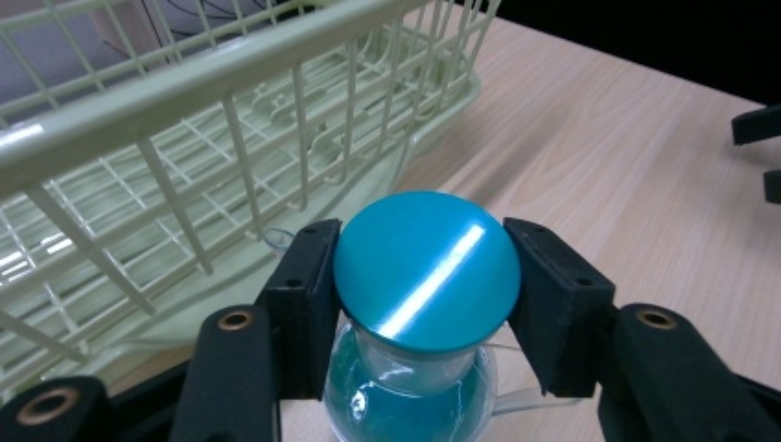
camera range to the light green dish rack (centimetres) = 24.8
